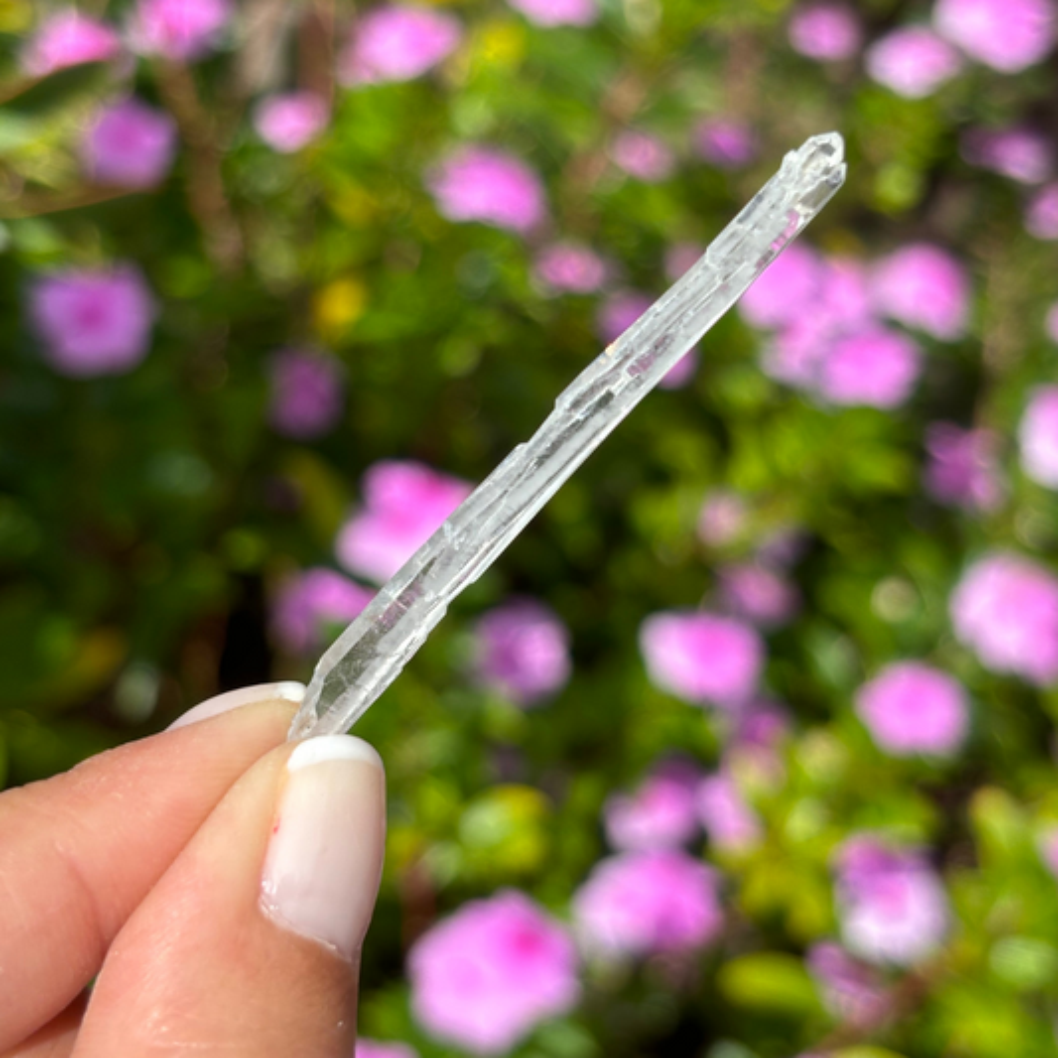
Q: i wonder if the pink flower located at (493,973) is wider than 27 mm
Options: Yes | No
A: Yes
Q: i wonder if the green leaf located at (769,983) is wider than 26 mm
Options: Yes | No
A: No
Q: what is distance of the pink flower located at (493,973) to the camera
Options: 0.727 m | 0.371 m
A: 0.371 m
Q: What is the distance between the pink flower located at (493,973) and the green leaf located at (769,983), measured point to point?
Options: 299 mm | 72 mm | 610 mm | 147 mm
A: 72 mm
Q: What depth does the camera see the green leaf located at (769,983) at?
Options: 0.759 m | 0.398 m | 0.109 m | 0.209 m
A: 0.398 m
